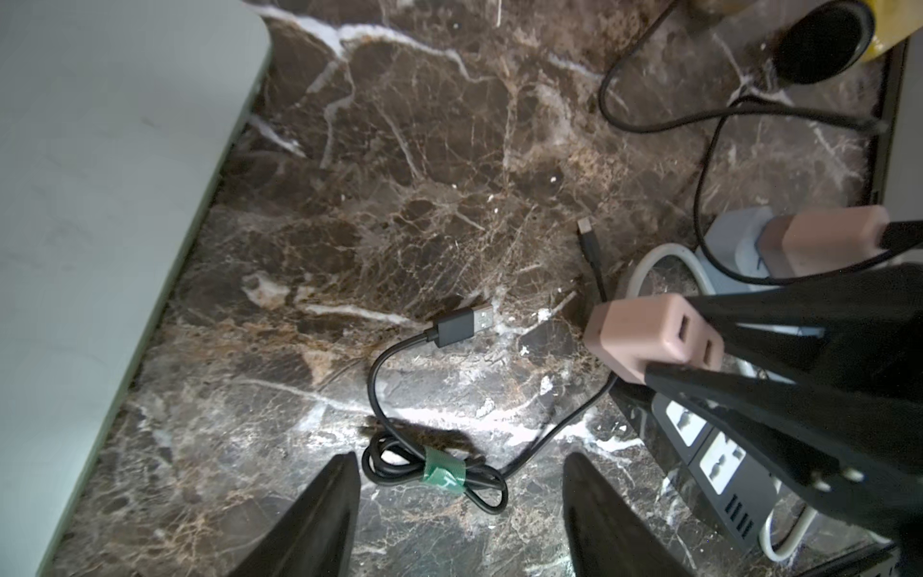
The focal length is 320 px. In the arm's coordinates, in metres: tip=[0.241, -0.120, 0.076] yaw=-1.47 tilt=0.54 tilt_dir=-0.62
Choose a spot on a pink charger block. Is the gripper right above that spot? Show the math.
Pink charger block: pixel (643, 330)
Going straight down, the gripper lands at: (406, 388)
Offset right in the picture ≈ 0.094 m
Offset up in the picture ≈ 0.030 m
Picture right, in the arm's axes = (cos(yaw), sin(yaw)) = (cos(-1.47), sin(-1.47)) = (0.101, -0.995)
Picture up, in the arm's axes = (-sin(yaw), cos(yaw)) = (0.995, 0.101)
Move = offset right × picture right + offset up × picture up = 0.094 × (0.101, -0.995) + 0.030 × (0.995, 0.101) = (0.039, -0.090) m
Target = tip + move = (0.241, -0.120) + (0.039, -0.090) = (0.280, -0.210) m
Length of the move = √(0.039² + (-0.090)²) = 0.098 m
Lined up (within 0.02 m)? 0.098 ≥ 0.02, so no
